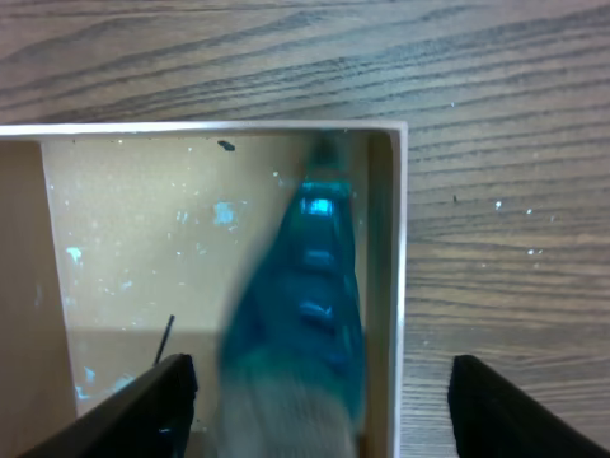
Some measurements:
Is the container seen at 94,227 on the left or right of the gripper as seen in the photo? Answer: Left
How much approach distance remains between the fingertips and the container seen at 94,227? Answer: 14.1 centimeters
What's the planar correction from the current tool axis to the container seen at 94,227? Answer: Left: 12.7 centimeters and down: 2.6 centimeters
